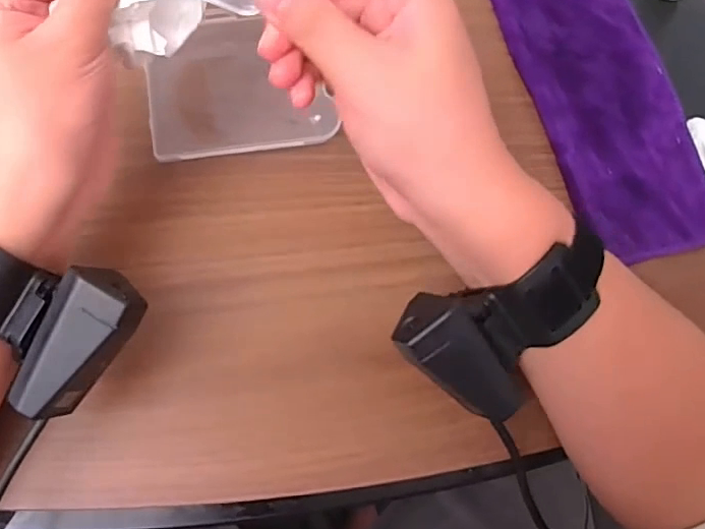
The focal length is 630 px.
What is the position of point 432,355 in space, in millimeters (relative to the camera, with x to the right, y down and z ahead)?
(36, 39, 274)

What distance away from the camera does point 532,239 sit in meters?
0.259

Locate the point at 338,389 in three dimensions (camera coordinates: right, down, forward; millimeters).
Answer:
(-5, 65, 325)

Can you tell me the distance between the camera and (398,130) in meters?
0.242

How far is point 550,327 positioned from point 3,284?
0.761ft

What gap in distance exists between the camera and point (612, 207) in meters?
0.380

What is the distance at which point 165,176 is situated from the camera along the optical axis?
13.49 inches

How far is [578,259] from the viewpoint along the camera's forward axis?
0.870 ft

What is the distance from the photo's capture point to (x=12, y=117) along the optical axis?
221 millimetres

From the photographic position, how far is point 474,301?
276mm

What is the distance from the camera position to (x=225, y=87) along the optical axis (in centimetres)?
38.3

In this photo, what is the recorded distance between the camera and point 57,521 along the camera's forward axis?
1.126 ft

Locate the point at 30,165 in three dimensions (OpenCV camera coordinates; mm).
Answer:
(-126, -40, 224)
